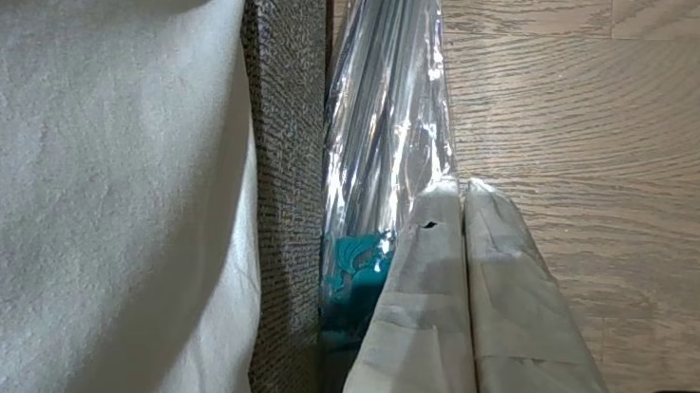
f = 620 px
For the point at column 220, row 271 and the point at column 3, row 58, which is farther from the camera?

point at column 220, row 271

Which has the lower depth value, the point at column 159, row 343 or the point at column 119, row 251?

point at column 119, row 251

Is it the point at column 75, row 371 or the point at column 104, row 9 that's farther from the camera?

point at column 104, row 9

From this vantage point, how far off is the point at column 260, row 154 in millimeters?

283

